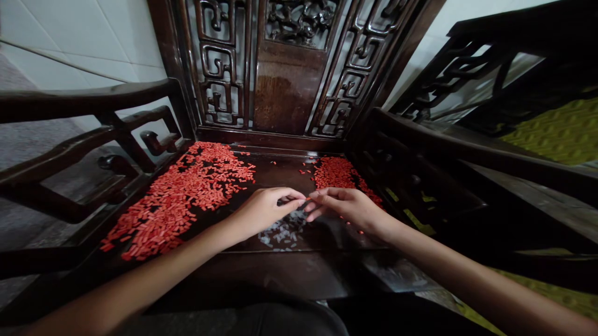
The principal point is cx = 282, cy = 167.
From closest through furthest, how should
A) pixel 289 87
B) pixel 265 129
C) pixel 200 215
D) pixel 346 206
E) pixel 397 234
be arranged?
pixel 397 234, pixel 346 206, pixel 200 215, pixel 289 87, pixel 265 129

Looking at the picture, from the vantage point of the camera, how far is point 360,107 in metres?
0.450

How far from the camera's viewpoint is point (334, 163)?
0.517 m

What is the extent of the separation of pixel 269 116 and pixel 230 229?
1.352 ft

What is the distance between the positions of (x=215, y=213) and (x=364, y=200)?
0.283m

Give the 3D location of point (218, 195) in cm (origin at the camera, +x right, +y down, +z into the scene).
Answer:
(-14.7, 8.5, 33.3)

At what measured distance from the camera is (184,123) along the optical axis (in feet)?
1.433

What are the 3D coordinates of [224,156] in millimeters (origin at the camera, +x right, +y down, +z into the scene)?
(-182, -45, 457)

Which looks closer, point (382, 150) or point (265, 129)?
point (382, 150)

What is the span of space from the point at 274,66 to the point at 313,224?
0.502 metres

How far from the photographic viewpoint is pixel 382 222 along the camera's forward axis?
198 millimetres

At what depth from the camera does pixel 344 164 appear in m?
0.519

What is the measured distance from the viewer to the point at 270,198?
232 millimetres

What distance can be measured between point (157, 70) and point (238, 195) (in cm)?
52.9

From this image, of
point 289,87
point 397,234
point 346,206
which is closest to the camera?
point 397,234

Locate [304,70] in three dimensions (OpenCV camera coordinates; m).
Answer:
(0.055, -0.328, 0.369)

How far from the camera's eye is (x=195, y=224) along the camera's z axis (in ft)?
0.909

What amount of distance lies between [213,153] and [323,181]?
0.357 metres

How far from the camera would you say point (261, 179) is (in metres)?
0.402

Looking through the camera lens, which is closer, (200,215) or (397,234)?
(397,234)

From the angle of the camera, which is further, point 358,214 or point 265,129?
point 265,129

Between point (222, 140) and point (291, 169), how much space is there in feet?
0.917

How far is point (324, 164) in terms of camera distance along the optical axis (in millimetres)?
505
